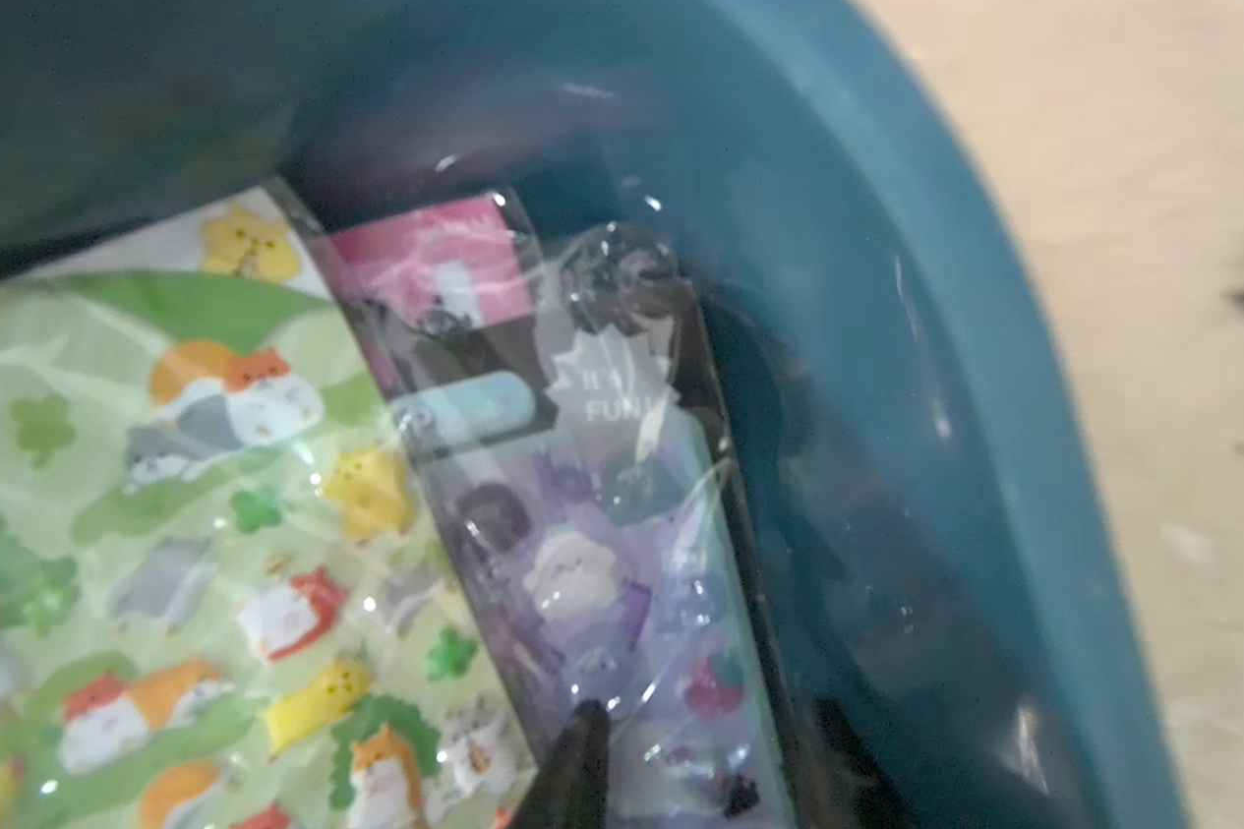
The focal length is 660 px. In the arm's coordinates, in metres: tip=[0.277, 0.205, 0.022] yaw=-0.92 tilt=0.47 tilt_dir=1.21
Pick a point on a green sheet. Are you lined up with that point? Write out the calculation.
Green sheet: at (78, 609)
Where the gripper would land: (708, 755)
Gap right in the image ≈ -0.079 m
Gap up in the image ≈ 0.022 m
Image right, in the arm's axes = (cos(yaw), sin(yaw)) = (cos(-0.92), sin(-0.92)) = (0.606, -0.796)
Image up, in the arm's axes = (-sin(yaw), cos(yaw)) = (0.796, 0.606)
Move = gap right * image right + gap up * image up = -0.079 * (0.606, -0.796) + 0.022 * (0.796, 0.606) = (-0.030, 0.076) m
Target = tip + move = (0.277, 0.205) + (-0.030, 0.076) = (0.247, 0.281) m
Length of the move = sqrt((-0.030)^2 + 0.076^2) = 0.082 m
Lined up (within 0.02 m)? 0.082 >= 0.02, so no
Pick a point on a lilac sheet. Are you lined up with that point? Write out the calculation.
Lilac sheet: at (621, 589)
Where the gripper would land: (708, 755)
Gap right in the image ≈ -0.013 m
Gap up in the image ≈ 0.022 m
Image right, in the arm's axes = (cos(yaw), sin(yaw)) = (cos(-0.92), sin(-0.92)) = (0.606, -0.796)
Image up, in the arm's axes = (-sin(yaw), cos(yaw)) = (0.796, 0.606)
Move = gap right * image right + gap up * image up = -0.013 * (0.606, -0.796) + 0.022 * (0.796, 0.606) = (0.010, 0.024) m
Target = tip + move = (0.277, 0.205) + (0.010, 0.024) = (0.287, 0.229) m
Length of the move = sqrt(0.010^2 + 0.024^2) = 0.026 m
Lined up (within 0.02 m)? 0.026 >= 0.02, so no
